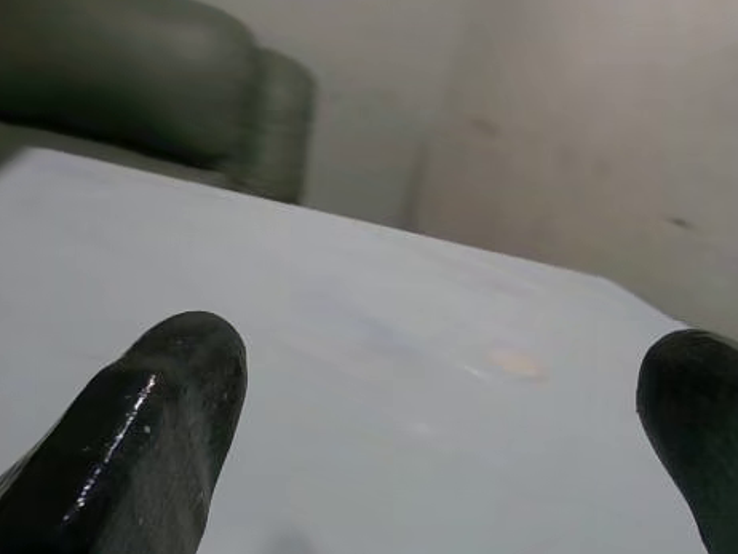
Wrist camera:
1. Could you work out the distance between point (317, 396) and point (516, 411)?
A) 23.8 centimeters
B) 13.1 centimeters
B
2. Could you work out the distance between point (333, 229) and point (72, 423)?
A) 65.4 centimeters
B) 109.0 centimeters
A
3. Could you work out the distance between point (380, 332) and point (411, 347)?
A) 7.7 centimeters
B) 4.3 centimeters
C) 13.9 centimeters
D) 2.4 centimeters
D
